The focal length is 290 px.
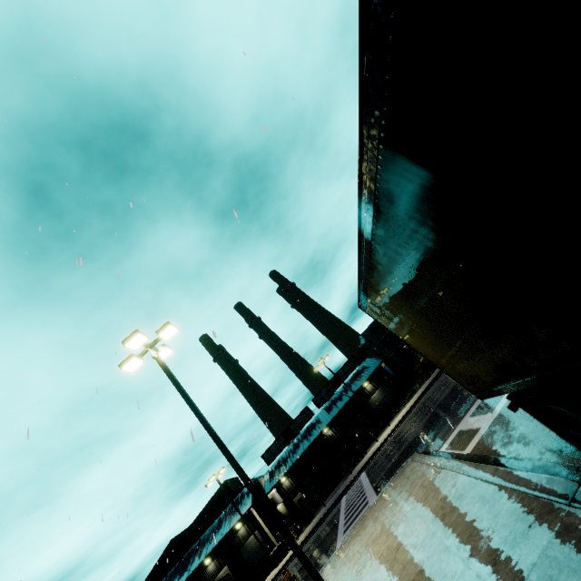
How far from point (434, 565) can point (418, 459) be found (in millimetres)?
6341

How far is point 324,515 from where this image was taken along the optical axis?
24.2 meters

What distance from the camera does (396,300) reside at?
4906 millimetres

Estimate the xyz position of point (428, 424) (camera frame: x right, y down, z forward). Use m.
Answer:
(7.32, 7.13, 15.46)

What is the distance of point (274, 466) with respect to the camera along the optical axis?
4297 centimetres

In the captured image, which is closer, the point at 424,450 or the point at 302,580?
the point at 424,450

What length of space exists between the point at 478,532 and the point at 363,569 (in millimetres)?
4653

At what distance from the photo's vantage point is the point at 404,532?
22.3ft

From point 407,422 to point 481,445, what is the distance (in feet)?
59.0

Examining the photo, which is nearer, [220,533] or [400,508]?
[400,508]

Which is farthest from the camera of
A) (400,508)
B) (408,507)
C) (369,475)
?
(369,475)

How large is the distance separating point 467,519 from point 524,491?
1.29 metres

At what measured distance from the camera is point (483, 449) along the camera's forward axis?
7.13 meters

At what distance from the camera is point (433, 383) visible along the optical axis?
88.3ft

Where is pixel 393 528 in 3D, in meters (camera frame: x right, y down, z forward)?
(2.70, 6.24, 7.61)

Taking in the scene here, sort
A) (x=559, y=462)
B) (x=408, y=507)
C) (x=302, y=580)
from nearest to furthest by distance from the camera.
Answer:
1. (x=559, y=462)
2. (x=408, y=507)
3. (x=302, y=580)

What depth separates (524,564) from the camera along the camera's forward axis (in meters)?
3.23

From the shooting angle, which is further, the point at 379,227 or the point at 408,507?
the point at 408,507

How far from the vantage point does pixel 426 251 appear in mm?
3338

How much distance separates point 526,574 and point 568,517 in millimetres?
753

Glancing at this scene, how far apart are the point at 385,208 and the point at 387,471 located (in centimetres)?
1701

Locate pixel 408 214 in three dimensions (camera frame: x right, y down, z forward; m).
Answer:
(1.26, -0.81, 3.11)

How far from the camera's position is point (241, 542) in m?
35.6
